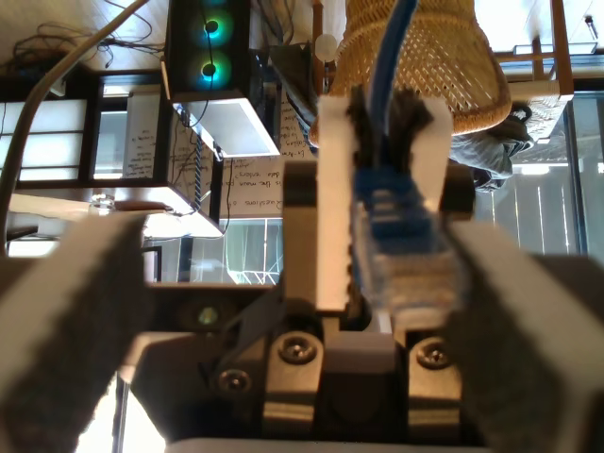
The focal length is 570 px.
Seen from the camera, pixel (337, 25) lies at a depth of 2.006 m.
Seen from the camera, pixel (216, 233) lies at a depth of 2.214 m.
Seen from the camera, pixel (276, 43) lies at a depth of 2.154 m.
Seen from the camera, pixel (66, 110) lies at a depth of 2.551 m.
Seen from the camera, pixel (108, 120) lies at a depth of 2.668 m.
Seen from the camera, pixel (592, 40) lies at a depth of 2.189 m.
